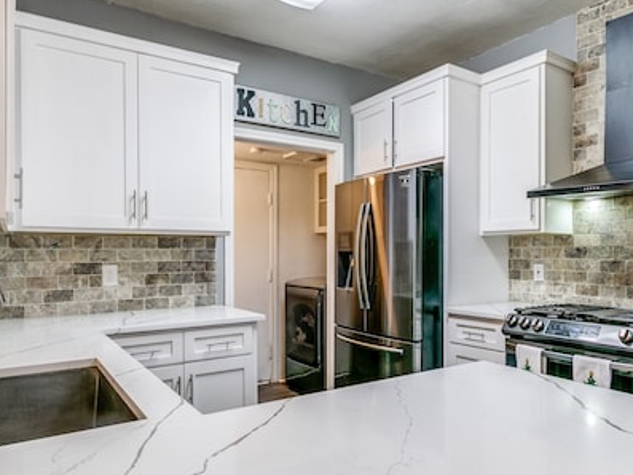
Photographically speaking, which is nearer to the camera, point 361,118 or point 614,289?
point 614,289

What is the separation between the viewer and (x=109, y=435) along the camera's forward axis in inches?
35.9

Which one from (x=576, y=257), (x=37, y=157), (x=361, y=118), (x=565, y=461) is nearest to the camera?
(x=565, y=461)

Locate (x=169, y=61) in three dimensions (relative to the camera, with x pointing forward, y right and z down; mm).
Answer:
(2758, -770, -930)

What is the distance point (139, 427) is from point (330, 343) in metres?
2.82

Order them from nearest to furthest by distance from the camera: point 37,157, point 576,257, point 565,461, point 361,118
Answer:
point 565,461 < point 37,157 < point 576,257 < point 361,118

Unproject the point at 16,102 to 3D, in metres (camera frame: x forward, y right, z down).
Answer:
(2.40, -1.35, -0.61)

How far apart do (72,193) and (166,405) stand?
5.75 feet

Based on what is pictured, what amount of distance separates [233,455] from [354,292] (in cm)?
260

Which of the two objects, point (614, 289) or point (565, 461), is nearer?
point (565, 461)

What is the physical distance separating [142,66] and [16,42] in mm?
543

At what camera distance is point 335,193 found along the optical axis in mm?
3688

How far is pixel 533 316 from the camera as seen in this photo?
96.4 inches

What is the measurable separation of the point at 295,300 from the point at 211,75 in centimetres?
235

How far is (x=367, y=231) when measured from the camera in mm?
3243

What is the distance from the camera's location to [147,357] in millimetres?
2345

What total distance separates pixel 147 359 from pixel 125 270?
755 mm

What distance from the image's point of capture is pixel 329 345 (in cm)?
373

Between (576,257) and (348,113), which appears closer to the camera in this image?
(576,257)

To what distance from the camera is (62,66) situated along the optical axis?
250cm

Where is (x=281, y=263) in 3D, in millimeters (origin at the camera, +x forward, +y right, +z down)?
(5109, -344, 274)

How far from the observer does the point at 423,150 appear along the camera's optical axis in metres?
3.23

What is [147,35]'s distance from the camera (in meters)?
3.15
